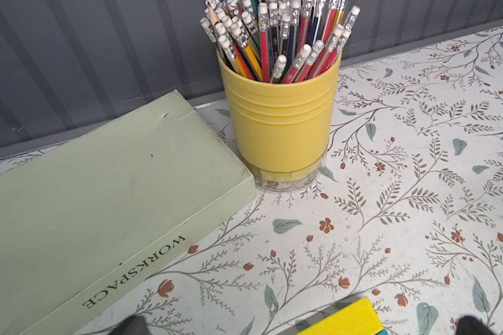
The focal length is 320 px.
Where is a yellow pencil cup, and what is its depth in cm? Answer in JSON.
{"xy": [279, 115], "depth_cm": 28.4}
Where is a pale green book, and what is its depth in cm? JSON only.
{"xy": [47, 240], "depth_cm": 29.6}
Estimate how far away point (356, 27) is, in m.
0.557
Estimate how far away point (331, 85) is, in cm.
29.2
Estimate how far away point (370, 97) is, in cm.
49.5
